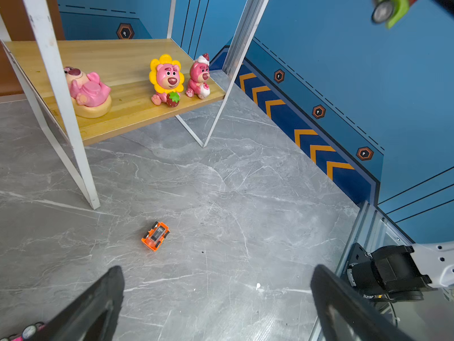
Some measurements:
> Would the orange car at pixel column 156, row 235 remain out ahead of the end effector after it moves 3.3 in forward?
Yep.
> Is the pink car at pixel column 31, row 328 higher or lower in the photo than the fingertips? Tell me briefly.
In the photo, the pink car at pixel column 31, row 328 appears lower than the fingertips.
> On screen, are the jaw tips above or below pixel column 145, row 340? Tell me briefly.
In the image, the jaw tips are above pixel column 145, row 340.
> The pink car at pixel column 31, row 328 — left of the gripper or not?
Yep.
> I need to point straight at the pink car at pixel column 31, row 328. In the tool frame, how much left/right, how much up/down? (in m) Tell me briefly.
Move the gripper 0.215 m left and 0.168 m down.
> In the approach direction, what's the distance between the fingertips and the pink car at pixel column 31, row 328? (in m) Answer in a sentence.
Ignoring sideways offset, the pink car at pixel column 31, row 328 is ahead of the fingertips along the gripper's pointing direction by 0.060 m.
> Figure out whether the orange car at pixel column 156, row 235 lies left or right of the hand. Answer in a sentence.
For alignment with the orange car at pixel column 156, row 235, the direction of travel is left.
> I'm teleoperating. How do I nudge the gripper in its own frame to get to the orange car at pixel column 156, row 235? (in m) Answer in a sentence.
It's 0.104 m left, 0.157 m down and 0.184 m forward in the gripper's frame.
